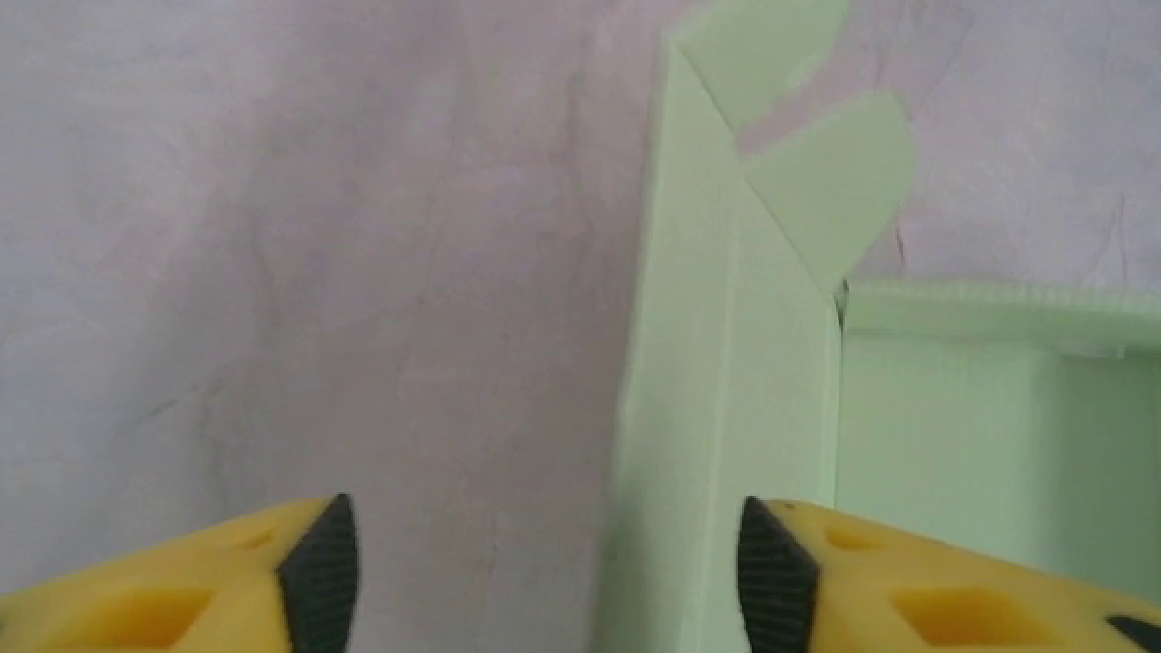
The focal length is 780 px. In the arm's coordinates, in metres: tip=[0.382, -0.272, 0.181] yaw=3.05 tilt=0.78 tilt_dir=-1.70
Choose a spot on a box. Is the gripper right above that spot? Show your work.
Box: at (1005, 421)
Spot straight below the gripper: (529, 520)
Error right in the picture ~ 0.160 m
Error up in the picture ~ 0.030 m
Picture right, in the arm's axes = (cos(yaw), sin(yaw)) = (cos(3.05), sin(3.05)) = (-0.996, 0.091)
Picture up, in the arm's axes = (-sin(yaw), cos(yaw)) = (-0.091, -0.996)
Move = error right * picture right + error up * picture up = 0.160 * (-0.996, 0.091) + 0.030 * (-0.091, -0.996) = (-0.162, -0.015) m
Target = tip + move = (0.382, -0.272) + (-0.162, -0.015) = (0.220, -0.287) m
Length of the move = sqrt((-0.162)**2 + (-0.015)**2) = 0.163 m
Lined up (within 0.02 m)? 0.163 >= 0.02, so no
